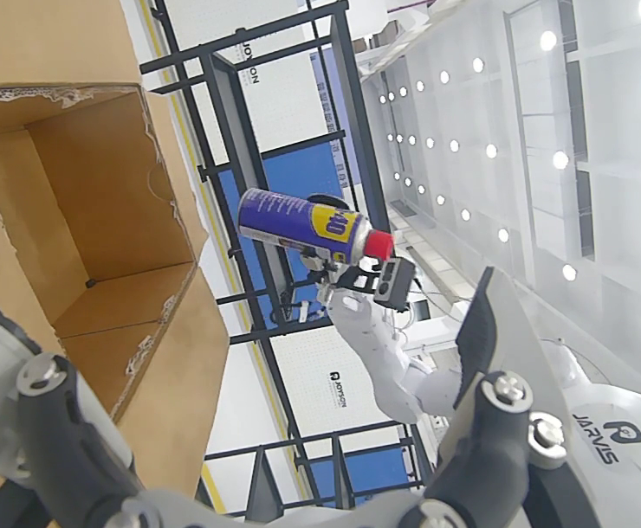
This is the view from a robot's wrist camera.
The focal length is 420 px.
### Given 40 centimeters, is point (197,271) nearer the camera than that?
nope

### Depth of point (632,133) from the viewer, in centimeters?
412.6 centimeters

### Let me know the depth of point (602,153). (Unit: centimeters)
443.8 centimeters

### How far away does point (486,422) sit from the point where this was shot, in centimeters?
7.5 centimeters

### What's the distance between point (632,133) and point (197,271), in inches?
195.7 inches

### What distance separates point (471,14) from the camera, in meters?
5.244 meters

